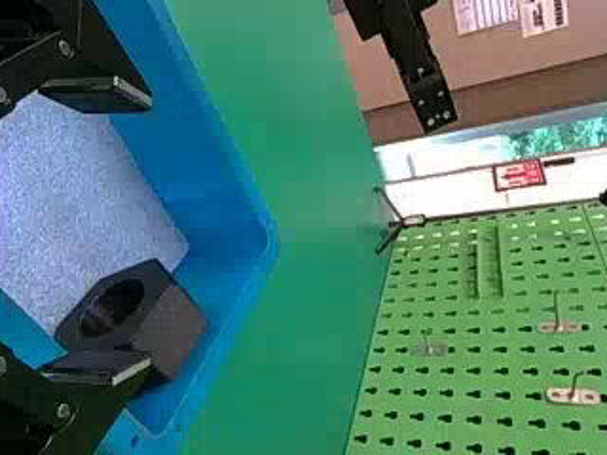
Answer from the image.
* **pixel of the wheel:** Not visible.
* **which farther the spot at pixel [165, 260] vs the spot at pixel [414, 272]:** The spot at pixel [414, 272].
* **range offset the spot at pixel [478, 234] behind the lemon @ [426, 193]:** Not found.
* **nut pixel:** [173, 328]
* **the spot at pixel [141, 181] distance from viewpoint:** 40.1 cm.
